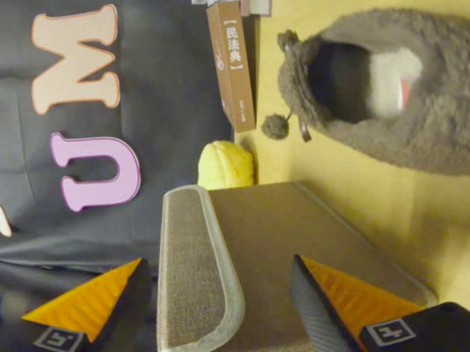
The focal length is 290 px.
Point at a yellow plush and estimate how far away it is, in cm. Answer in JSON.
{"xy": [225, 158], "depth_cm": 54.8}
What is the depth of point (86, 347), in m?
0.063
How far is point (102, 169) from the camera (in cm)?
94.4
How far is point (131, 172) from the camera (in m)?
0.962
